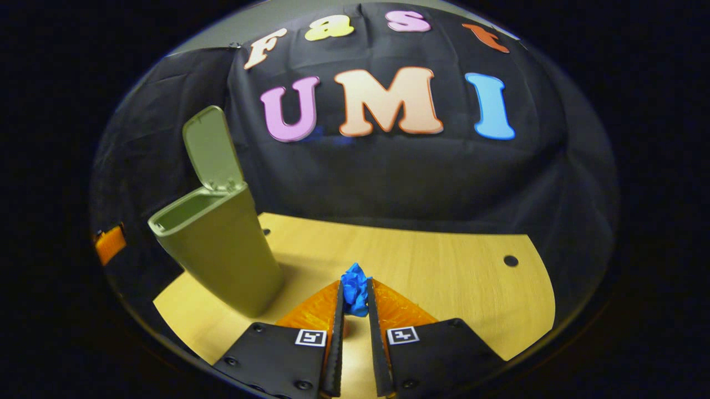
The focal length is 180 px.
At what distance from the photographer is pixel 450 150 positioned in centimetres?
55.1

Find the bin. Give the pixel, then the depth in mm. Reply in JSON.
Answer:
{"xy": [219, 249], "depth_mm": 215}

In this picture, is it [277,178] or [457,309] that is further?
[277,178]

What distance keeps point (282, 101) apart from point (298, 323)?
84.3cm

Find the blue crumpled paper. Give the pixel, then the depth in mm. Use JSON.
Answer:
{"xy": [355, 292], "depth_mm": 127}

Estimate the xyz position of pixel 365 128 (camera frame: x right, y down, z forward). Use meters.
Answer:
(0.055, -0.368, 0.599)

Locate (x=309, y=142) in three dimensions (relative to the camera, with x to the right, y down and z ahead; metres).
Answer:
(-0.167, -0.345, 0.682)

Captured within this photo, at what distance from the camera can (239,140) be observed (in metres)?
0.753

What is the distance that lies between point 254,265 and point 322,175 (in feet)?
1.780

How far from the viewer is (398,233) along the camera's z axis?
58.6 cm

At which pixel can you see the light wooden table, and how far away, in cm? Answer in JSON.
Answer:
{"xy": [444, 277], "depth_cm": 38.9}

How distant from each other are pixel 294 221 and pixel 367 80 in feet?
2.290

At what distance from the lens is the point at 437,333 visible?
2.37 inches

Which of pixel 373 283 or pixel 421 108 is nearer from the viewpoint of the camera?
pixel 373 283

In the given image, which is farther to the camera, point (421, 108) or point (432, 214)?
point (432, 214)

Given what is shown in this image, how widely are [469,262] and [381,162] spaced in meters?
0.492

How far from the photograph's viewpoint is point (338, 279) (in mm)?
432

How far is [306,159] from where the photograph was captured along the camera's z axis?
729 mm

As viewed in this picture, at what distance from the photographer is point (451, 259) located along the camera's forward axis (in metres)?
0.441

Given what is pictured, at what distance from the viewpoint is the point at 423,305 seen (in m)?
0.328
